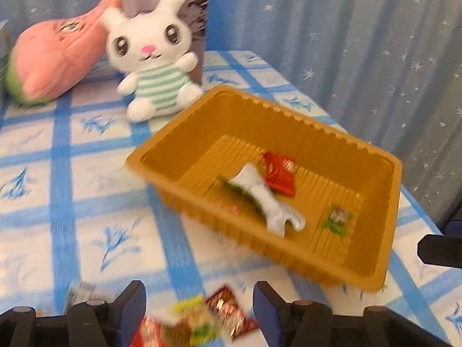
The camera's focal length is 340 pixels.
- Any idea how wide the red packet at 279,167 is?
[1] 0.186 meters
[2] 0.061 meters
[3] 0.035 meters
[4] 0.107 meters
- [3] 0.035 meters
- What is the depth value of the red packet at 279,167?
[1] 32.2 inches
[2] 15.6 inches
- [2] 15.6 inches
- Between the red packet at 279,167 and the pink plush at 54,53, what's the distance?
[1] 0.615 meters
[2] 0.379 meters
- [2] 0.379 meters
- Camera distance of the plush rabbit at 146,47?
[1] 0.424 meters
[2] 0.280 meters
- [1] 0.424 meters
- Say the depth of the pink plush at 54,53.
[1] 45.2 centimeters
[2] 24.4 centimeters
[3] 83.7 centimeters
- [1] 45.2 centimeters
